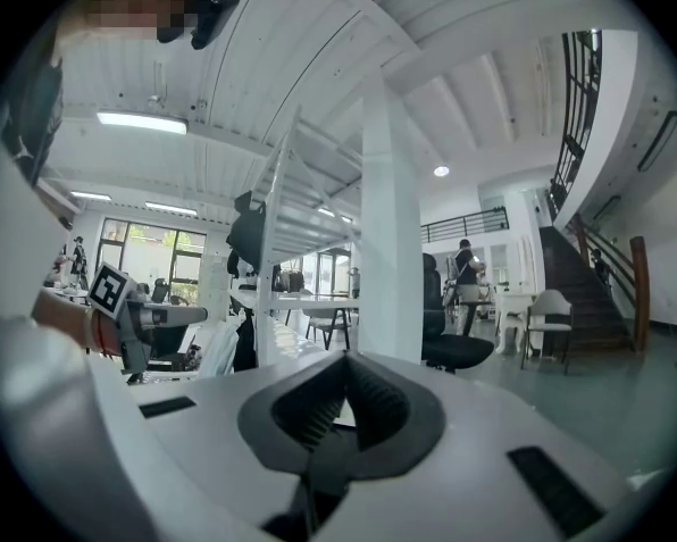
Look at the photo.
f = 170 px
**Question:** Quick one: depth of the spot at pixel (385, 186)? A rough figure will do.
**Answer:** Around 73 centimeters.

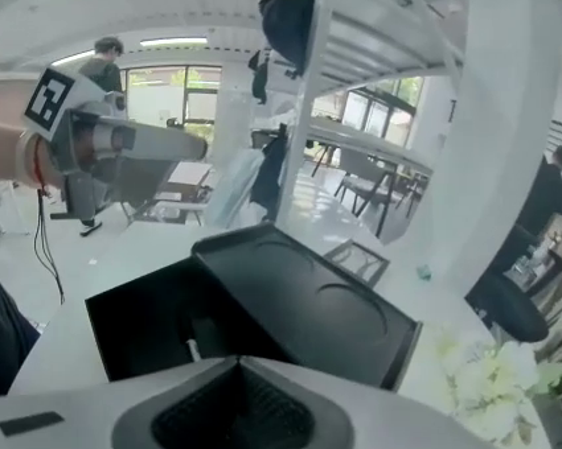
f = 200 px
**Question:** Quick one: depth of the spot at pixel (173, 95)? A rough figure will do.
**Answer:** Around 384 centimeters.

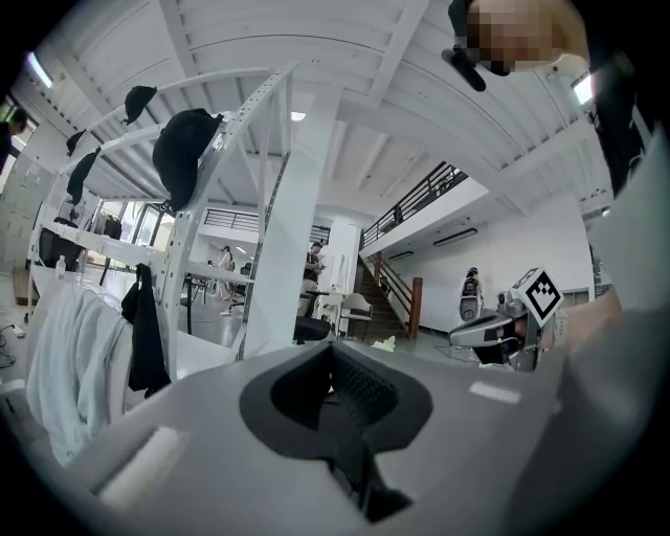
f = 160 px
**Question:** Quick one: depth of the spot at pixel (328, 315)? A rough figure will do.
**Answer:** Around 278 centimeters.

